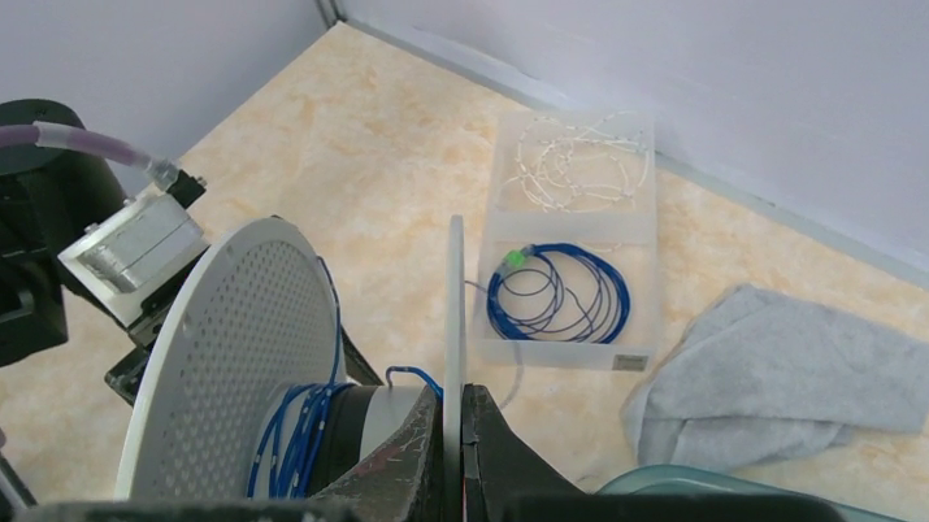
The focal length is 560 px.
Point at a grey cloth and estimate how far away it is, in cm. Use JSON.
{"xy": [784, 373], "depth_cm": 47.5}
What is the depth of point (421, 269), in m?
0.631
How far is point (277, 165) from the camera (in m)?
0.738
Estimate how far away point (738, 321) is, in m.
0.507
